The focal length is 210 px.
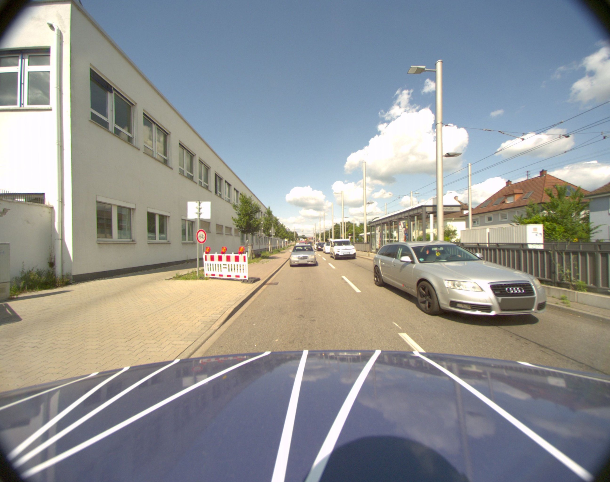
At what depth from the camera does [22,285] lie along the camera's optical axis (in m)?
6.35

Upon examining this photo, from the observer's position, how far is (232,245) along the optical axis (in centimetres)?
2512

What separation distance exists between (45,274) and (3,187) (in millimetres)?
3406

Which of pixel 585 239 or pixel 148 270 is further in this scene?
pixel 585 239

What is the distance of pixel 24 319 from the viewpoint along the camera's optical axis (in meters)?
4.46

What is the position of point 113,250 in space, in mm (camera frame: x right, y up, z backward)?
(-8224, -305, -9133)

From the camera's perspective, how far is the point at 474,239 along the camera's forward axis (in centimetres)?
711

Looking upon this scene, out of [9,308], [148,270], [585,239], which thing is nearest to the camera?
[9,308]

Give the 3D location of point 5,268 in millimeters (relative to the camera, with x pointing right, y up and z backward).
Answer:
(-7383, -605, -5255)

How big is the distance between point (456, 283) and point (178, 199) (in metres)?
15.5

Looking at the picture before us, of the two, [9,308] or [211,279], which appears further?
[211,279]

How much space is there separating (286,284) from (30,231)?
8.50 m

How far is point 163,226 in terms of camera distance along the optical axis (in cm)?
1301

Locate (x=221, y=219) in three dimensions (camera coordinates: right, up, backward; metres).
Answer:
(-8.56, 2.41, -21.58)

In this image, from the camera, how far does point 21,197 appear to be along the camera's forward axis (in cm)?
739

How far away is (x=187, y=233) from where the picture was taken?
606 inches

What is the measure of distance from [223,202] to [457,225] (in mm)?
48037

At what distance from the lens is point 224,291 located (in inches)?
280

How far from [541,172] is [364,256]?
34.9 meters

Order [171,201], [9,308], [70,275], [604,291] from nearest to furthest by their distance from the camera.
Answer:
[604,291], [9,308], [70,275], [171,201]

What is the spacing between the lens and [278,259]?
19.9 meters

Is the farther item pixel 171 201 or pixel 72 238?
pixel 171 201

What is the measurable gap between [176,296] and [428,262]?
7480 mm
